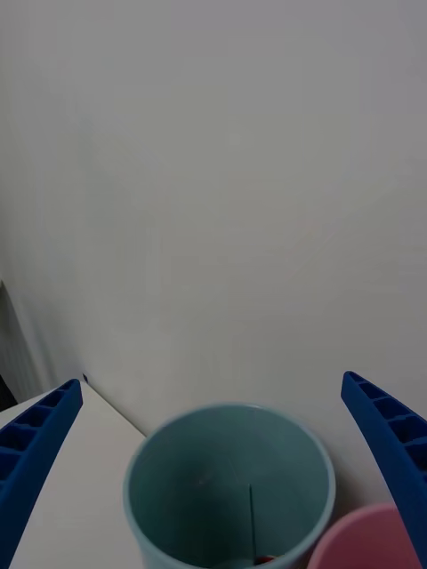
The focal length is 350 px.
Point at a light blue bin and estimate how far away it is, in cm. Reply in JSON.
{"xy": [226, 484], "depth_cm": 37.4}
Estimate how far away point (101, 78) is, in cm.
45.2
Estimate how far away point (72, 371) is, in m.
0.939
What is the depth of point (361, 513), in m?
0.232
